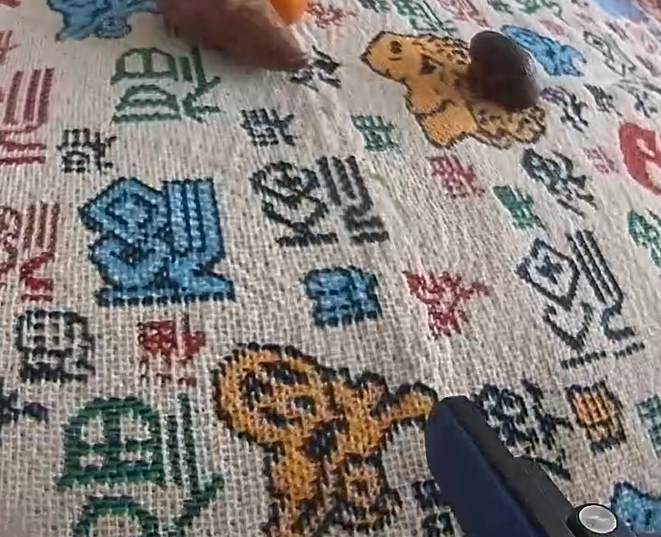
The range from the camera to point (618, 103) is 28.6 cm.
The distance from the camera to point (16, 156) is 16.9 cm.
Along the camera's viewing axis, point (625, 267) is 20.5 cm out.
